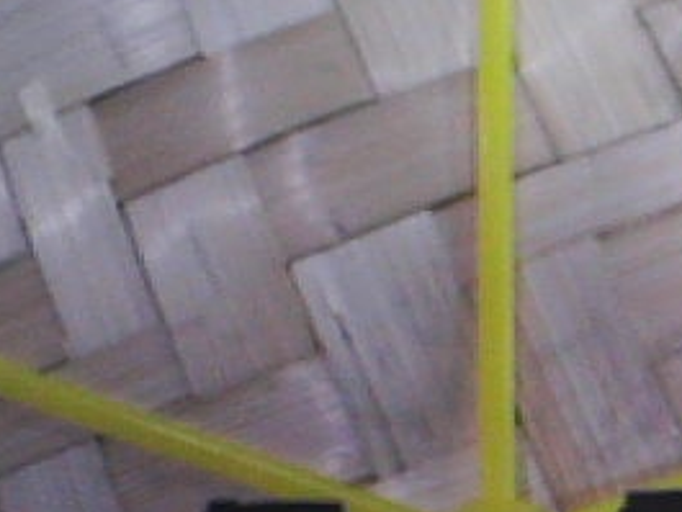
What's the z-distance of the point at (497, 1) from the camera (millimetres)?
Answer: 150 mm.
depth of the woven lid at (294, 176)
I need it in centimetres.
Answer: 14.9 cm.
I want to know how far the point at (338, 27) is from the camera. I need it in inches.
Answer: 6.0 in.
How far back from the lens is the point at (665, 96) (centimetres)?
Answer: 14.7 cm.
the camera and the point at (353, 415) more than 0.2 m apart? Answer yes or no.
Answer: No.
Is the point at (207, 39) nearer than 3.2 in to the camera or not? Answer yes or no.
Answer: No.
